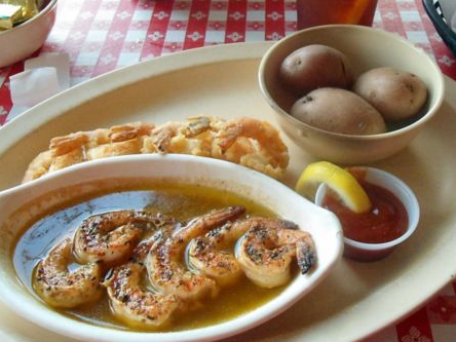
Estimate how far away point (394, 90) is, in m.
0.421
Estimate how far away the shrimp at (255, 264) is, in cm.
36.5
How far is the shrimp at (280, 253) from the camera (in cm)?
34.9
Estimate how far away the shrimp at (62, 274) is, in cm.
34.5
